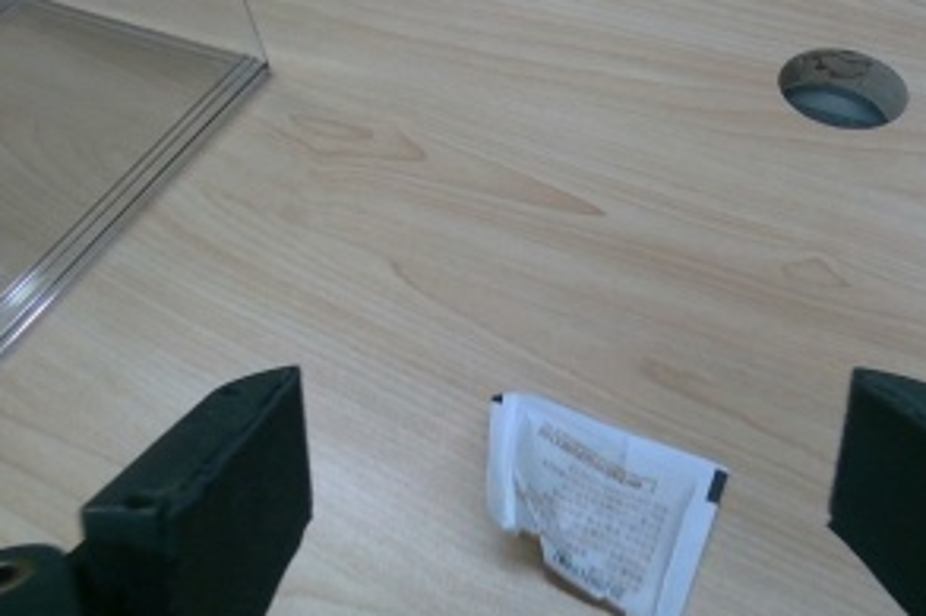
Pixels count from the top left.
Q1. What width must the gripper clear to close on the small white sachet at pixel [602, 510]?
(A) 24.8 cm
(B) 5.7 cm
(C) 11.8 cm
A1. B

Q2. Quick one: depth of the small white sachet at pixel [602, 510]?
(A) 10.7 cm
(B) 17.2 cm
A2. B

